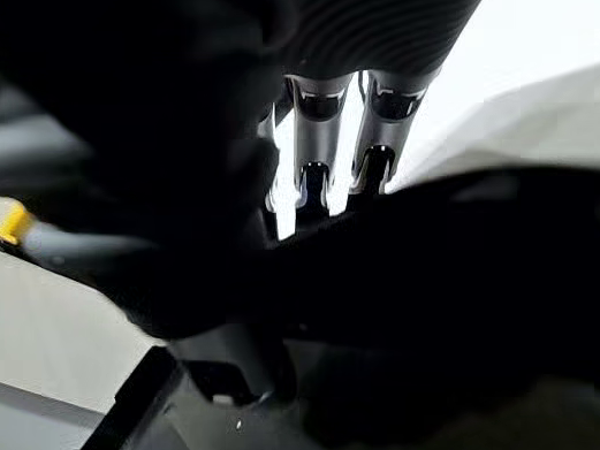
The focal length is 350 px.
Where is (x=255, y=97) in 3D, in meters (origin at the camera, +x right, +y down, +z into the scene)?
(-0.008, -0.021, 0.057)

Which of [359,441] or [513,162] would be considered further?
[513,162]

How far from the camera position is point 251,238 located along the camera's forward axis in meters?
0.07

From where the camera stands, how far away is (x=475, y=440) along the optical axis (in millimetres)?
87

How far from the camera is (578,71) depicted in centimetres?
15.6

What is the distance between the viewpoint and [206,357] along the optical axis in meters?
0.08

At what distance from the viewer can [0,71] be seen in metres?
0.04

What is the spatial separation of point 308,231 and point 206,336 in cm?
4.4

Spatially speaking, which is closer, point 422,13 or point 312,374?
point 422,13

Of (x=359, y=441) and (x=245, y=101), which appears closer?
(x=245, y=101)

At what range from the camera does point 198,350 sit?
82 millimetres

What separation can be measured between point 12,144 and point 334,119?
98mm

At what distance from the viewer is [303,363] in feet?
0.35

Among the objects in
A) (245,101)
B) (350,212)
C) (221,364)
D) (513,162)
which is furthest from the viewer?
(513,162)

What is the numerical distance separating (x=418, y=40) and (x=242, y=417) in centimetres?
10.8

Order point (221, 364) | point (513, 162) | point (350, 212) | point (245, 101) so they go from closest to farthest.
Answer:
point (245, 101) → point (221, 364) → point (350, 212) → point (513, 162)

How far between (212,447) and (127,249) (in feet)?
0.21

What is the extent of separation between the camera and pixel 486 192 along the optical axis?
148mm

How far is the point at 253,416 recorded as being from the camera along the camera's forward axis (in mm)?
103

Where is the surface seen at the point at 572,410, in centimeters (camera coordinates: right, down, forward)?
(7.2, 4.9, 9.0)

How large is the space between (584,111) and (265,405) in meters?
0.17

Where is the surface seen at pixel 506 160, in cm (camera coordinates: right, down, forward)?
(9.6, -3.0, 16.7)

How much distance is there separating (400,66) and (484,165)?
0.10 m
